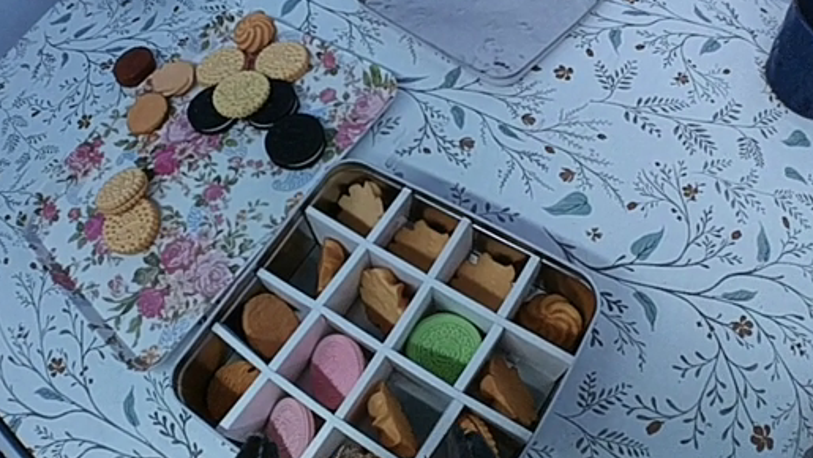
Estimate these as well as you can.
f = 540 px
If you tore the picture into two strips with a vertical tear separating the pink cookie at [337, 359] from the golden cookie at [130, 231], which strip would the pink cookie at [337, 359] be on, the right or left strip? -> right
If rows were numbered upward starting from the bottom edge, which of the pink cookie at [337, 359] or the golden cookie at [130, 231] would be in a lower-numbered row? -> the pink cookie
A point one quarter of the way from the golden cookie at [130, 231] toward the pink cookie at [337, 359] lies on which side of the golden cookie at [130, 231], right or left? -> right
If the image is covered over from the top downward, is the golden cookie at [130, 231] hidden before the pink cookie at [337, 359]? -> yes
